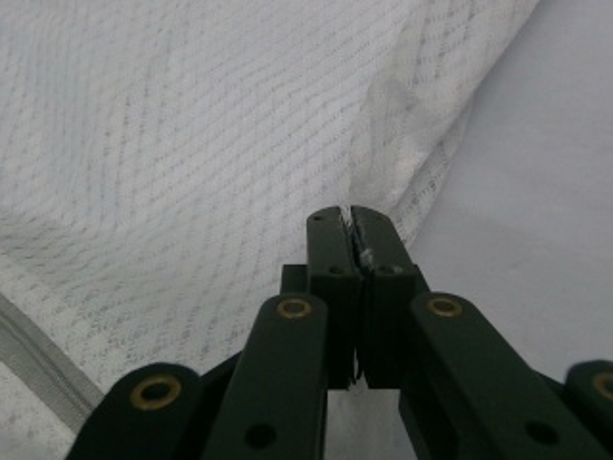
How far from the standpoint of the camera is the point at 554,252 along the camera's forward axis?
0.115 metres

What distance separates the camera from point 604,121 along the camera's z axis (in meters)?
0.122

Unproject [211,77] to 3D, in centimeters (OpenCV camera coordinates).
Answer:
(-3.6, -5.8, 15.9)

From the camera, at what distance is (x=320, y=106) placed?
0.476ft

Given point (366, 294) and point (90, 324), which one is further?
point (90, 324)

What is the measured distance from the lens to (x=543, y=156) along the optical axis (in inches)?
4.85

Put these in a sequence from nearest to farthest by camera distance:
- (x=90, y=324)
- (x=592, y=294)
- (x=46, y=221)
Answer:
(x=592, y=294) → (x=90, y=324) → (x=46, y=221)

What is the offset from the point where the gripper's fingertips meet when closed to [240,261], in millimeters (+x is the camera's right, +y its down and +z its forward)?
(-34, 4, 22)

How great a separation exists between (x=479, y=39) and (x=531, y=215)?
0.054 m

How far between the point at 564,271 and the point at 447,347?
74 mm

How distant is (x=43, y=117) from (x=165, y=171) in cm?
6.4

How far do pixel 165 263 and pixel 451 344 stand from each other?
0.103 metres

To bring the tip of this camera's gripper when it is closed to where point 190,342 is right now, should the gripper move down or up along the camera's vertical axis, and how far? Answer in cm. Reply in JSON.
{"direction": "down", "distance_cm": 2.6}

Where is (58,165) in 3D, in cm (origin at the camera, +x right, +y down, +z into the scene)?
(-9.4, -2.4, 16.1)

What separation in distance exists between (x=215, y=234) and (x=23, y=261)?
0.070m

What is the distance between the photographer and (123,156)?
156 mm

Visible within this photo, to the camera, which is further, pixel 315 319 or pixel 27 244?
pixel 27 244

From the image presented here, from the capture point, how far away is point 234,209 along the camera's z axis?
0.461 feet

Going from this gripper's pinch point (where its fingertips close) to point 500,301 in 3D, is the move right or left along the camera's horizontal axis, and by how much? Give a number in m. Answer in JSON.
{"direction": "right", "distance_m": 0.042}

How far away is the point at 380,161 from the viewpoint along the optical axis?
114mm

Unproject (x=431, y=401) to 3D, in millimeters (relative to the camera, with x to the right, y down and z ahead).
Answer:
(20, 27, 65)

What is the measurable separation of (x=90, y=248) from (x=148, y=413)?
11.1cm

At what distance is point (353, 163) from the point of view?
0.118 m

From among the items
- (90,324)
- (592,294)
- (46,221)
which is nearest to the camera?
(592,294)

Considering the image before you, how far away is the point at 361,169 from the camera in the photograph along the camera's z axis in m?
0.115

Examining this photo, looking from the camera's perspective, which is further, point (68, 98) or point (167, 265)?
point (68, 98)

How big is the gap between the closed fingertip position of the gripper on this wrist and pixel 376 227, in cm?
2.1
